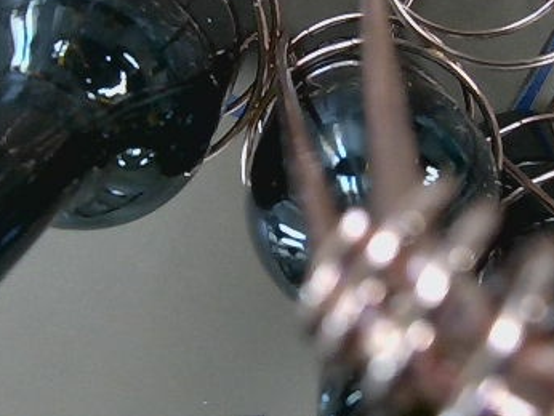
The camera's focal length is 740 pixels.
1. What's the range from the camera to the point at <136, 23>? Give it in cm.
The camera is 17.9 cm from the point at <136, 23>.
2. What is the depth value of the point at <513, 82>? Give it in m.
Approximately 0.342 m.
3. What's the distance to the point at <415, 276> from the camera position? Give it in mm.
The point at <415, 276> sits about 142 mm away.
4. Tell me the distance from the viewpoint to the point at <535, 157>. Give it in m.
I'd say 0.315 m.
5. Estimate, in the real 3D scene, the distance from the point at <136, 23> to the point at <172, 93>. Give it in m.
Close to 0.019 m.
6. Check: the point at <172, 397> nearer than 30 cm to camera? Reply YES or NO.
NO.
